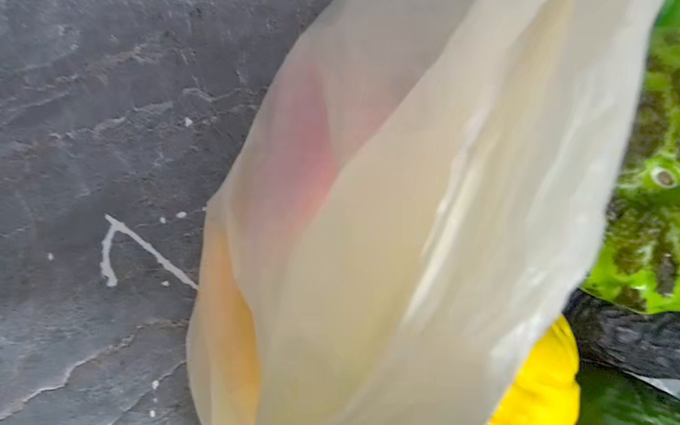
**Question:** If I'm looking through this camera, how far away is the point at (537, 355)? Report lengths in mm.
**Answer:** 141 millimetres, roughly.

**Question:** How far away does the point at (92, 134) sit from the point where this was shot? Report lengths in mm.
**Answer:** Maybe 176 millimetres.

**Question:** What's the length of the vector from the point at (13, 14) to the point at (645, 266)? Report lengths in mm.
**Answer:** 226 millimetres or so.

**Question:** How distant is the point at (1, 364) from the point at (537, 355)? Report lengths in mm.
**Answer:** They're about 181 millimetres apart.

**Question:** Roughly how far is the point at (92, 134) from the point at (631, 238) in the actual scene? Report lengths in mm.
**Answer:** Just about 179 millimetres.

